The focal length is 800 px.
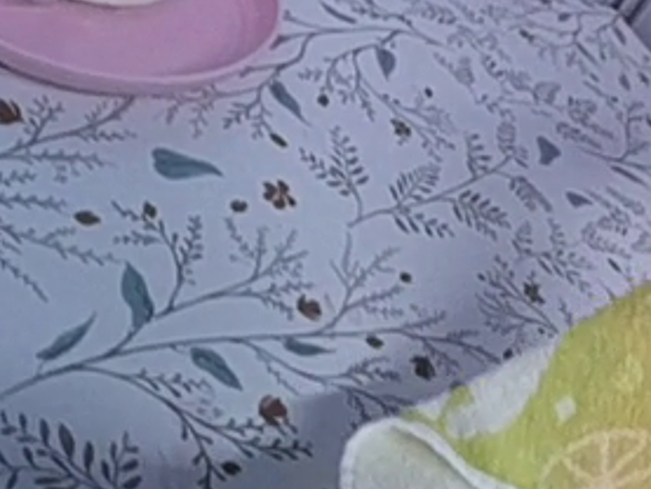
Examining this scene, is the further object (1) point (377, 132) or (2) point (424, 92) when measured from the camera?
(2) point (424, 92)

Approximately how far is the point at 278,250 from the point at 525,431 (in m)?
0.14

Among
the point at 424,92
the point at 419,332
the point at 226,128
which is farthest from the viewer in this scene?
the point at 424,92

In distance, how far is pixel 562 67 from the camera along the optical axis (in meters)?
0.59

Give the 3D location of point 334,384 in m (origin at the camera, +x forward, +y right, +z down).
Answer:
(0.311, 0.004, 0.054)

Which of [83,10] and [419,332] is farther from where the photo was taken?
[83,10]

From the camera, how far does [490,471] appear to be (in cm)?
24.7

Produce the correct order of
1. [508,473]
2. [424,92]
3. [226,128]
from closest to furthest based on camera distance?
[508,473]
[226,128]
[424,92]

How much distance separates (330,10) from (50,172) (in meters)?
0.24

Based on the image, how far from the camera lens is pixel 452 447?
0.802 feet

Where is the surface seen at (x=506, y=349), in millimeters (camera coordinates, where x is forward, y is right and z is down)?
(369, 86, 48)

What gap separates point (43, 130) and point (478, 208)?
0.23m

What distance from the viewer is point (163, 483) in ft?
0.83

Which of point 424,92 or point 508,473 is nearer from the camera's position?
point 508,473

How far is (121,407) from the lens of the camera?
26.3 cm

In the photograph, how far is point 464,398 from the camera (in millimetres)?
257

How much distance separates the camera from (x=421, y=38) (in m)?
0.52

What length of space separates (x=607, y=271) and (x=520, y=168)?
7.9 centimetres

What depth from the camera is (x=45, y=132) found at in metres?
0.32

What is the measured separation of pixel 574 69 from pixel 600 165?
4.47 inches

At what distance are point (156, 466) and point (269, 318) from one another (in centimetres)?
8.2

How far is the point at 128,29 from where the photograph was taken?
382 millimetres

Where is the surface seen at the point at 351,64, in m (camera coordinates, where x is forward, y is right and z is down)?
(0.458, 0.017, -0.103)
